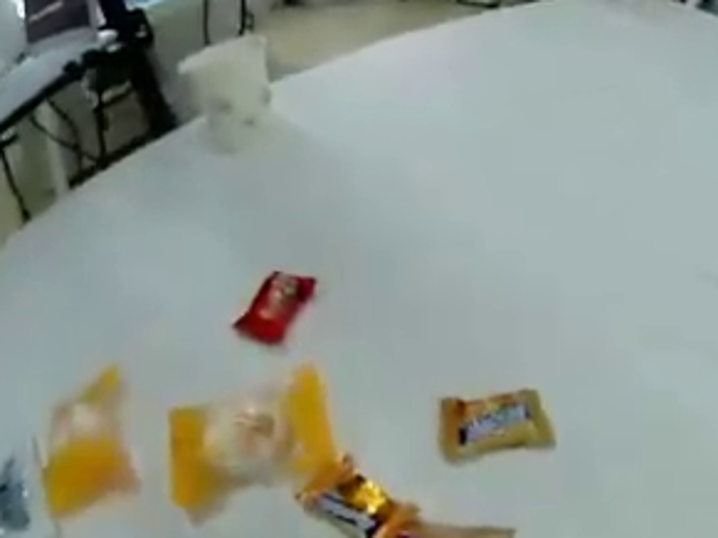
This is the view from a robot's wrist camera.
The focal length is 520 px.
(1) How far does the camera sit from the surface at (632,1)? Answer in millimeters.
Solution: Maybe 604 mm.
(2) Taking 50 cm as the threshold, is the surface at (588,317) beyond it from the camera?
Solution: No.
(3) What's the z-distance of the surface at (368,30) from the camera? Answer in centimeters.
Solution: About 328 cm from the camera.
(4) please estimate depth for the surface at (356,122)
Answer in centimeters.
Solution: About 42 cm.
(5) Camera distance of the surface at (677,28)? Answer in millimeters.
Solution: Maybe 560 mm.
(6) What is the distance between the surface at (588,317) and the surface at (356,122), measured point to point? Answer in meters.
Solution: approx 0.26 m
